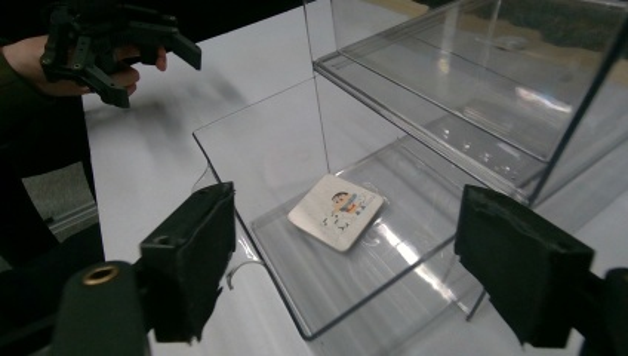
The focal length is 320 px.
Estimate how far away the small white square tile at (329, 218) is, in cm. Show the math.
Physical size ≈ 5.7 cm
Edges: (316, 238), (353, 182)
Size in pixels = √((353 - 316)² + (238 - 182)²) = 67 px
Depth = focal length · physical size / size in pixels = 320 · 5.7 / 67 = 27.2 cm
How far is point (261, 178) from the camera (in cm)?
30.9
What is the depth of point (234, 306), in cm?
22.6
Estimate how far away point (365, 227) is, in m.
0.245
